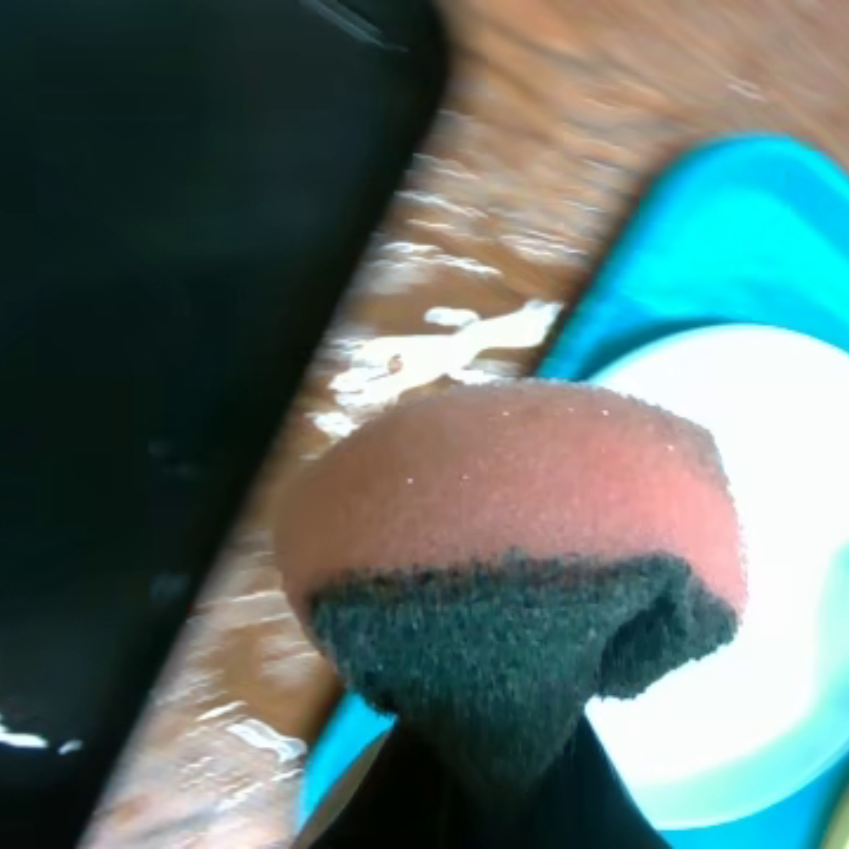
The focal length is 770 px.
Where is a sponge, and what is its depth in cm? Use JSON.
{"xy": [505, 531], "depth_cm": 6.8}
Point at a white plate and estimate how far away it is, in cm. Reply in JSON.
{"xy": [758, 715], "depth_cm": 31.1}
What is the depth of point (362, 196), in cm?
23.3
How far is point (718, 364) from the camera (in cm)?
27.5
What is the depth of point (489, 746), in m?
0.07
